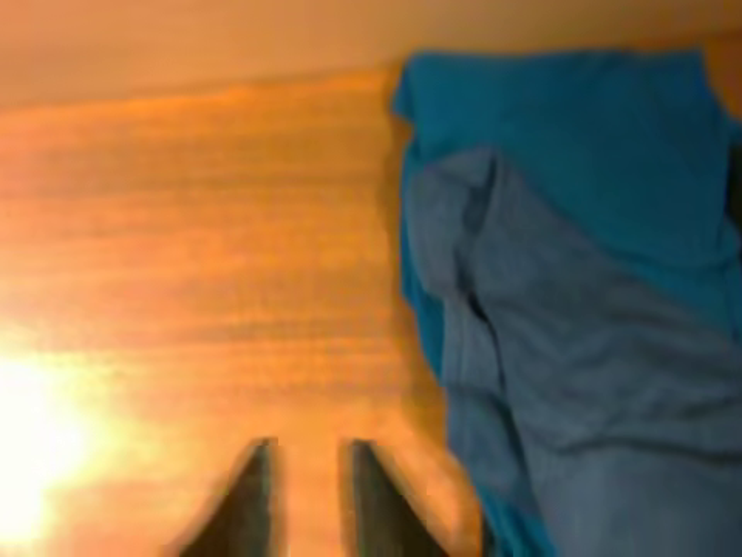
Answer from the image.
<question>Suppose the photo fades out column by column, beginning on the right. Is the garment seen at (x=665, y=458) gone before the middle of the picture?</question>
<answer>yes</answer>
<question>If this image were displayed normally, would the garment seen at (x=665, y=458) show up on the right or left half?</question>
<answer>right</answer>
